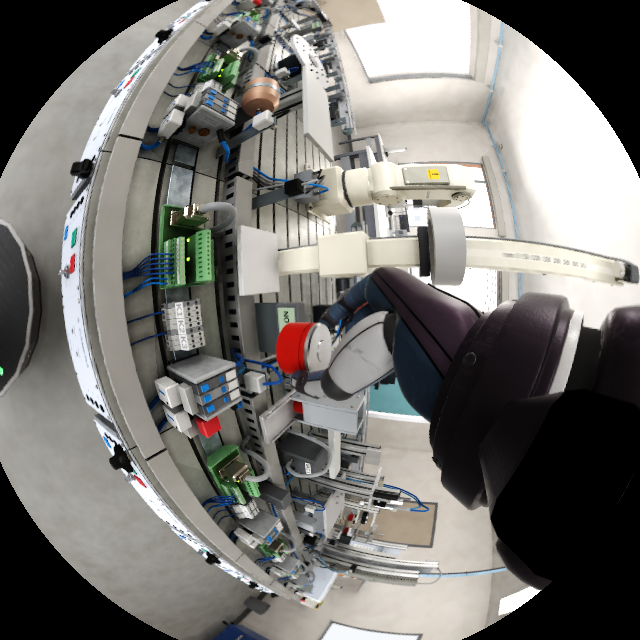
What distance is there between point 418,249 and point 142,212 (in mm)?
334

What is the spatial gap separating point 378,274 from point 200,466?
356 mm

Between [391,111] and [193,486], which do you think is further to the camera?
[391,111]

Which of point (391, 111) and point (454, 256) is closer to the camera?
point (454, 256)

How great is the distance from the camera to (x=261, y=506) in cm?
34.9

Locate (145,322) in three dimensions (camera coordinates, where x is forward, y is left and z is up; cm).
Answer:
(18.6, 20.2, -0.3)

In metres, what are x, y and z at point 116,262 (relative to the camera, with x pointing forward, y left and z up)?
(0.126, 0.190, 0.054)

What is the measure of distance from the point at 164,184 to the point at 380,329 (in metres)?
0.30

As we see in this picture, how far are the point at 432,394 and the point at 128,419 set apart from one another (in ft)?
0.82

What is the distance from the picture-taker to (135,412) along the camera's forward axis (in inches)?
5.55

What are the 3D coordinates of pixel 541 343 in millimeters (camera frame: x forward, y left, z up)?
(23, -40, -4)

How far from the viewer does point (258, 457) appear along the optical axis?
0.918 ft

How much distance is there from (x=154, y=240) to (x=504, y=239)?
1.448 ft

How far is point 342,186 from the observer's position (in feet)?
1.55

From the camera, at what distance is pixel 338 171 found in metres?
0.47

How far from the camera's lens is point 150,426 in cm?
15.4

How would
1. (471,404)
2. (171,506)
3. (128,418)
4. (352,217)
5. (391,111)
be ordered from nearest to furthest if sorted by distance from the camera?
(471,404)
(128,418)
(171,506)
(352,217)
(391,111)

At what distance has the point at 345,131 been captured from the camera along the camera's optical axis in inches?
20.01

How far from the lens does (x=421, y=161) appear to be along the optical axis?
2.96 metres

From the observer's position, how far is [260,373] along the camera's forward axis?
0.829 ft

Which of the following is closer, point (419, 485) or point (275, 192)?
point (275, 192)

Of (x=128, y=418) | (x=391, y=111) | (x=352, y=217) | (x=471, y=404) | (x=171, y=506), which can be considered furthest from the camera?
(x=391, y=111)

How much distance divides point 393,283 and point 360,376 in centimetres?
4.3
